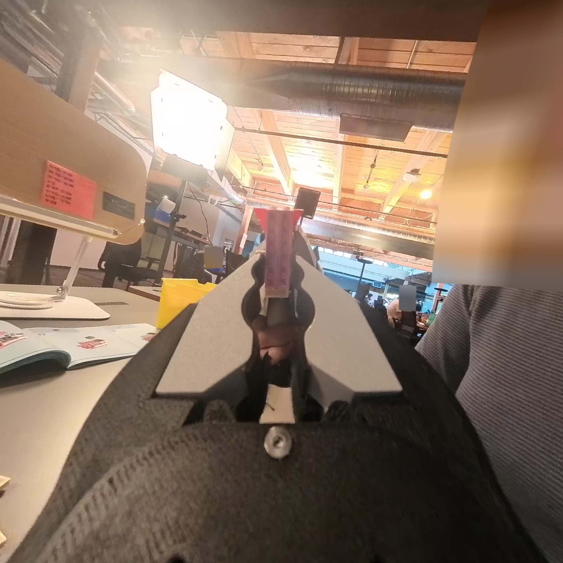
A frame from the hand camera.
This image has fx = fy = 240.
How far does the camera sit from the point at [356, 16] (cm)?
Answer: Estimated at 183.1 centimetres.
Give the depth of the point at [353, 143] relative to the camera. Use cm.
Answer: It's about 343.6 centimetres away.
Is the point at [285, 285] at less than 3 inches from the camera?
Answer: No.
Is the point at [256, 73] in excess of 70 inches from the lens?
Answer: Yes.
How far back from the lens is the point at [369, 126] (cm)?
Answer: 241.5 centimetres from the camera.
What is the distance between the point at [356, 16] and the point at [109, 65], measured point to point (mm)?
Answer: Looks like 2746 millimetres.
